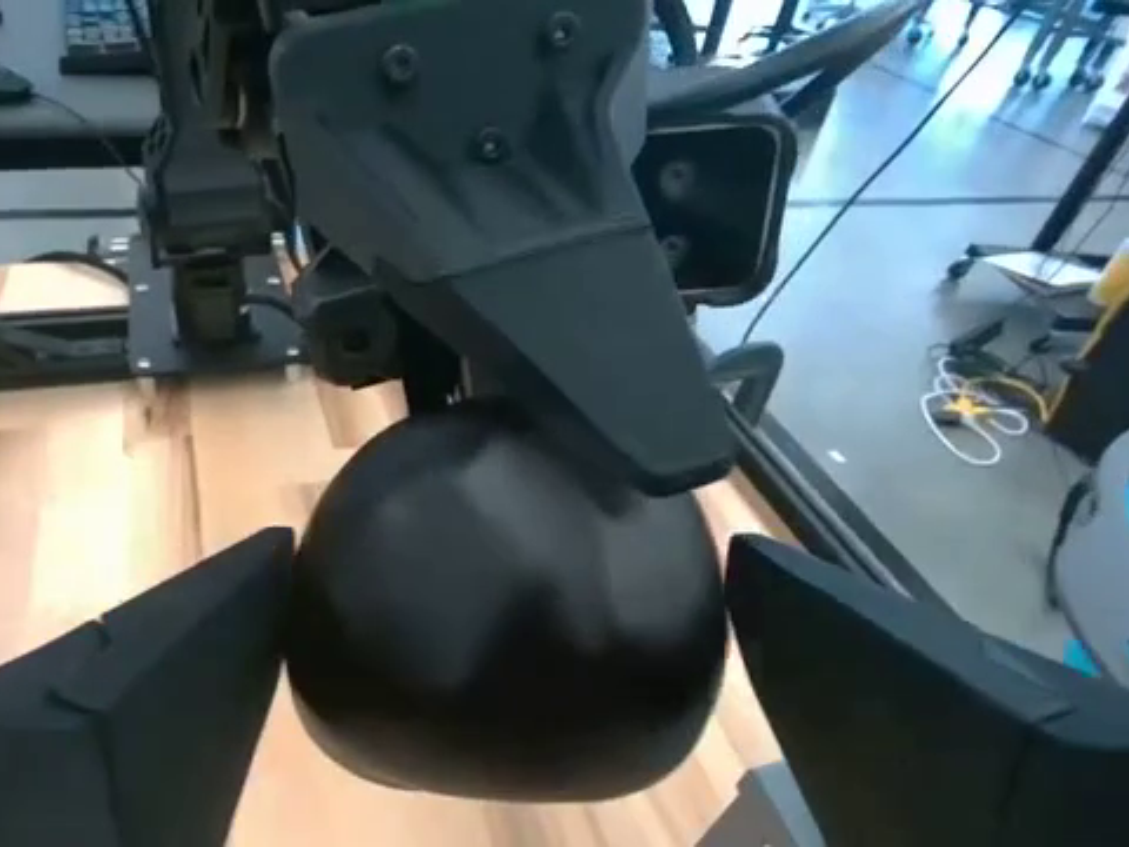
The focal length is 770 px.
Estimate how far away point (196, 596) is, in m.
0.081
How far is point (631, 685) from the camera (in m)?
0.090
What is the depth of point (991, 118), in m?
4.162
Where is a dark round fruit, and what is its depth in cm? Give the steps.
Position in the image: (509, 598)
Edge pixels: (295, 580), (726, 623)
Size in the image = √((726 − 295)² + (623 − 580)²) = 433 px
True size ≈ 5.5 cm
Distance = focal length × true size / size in the image = 770 × 5.5 / 433 = 9.8 cm
